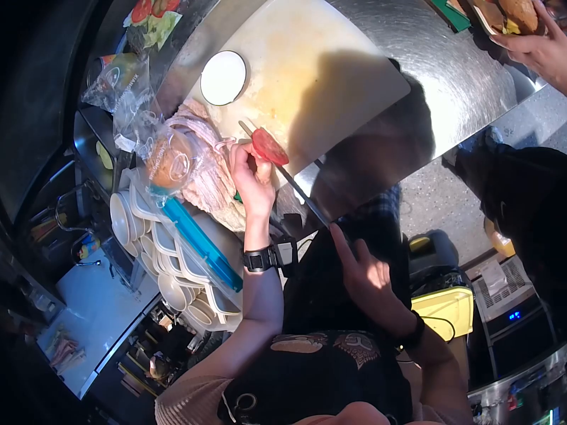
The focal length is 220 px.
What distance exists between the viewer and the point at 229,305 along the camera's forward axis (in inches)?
17.54

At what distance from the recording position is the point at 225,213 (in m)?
0.435

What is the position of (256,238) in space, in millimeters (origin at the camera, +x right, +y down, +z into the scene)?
(-44, 41, 347)

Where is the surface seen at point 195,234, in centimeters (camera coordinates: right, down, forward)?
(-16.8, 4.1, 38.9)

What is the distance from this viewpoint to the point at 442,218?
3.161 ft

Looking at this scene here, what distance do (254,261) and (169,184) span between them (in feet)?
0.635

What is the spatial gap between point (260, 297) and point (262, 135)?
26.7cm

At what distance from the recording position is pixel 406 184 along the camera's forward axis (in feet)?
3.255

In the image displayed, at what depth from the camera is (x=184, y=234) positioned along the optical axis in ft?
1.248

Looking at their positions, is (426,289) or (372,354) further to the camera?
(426,289)

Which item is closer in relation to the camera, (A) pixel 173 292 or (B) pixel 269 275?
(B) pixel 269 275

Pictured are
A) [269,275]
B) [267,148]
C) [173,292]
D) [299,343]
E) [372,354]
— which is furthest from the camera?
[173,292]

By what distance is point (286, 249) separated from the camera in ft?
1.116

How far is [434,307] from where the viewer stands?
65.0cm

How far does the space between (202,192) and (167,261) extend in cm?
15.9

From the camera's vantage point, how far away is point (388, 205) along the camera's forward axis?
0.687 m

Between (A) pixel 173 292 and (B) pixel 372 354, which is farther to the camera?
(A) pixel 173 292

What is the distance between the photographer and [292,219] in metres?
0.423

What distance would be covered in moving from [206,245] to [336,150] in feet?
0.954

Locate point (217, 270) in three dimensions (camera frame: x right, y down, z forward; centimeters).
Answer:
(-12.9, 10.9, 39.4)

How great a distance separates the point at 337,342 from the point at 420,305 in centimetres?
66.4

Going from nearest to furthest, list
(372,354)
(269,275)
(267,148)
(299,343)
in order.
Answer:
(372,354)
(299,343)
(267,148)
(269,275)

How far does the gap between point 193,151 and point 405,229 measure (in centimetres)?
115.1
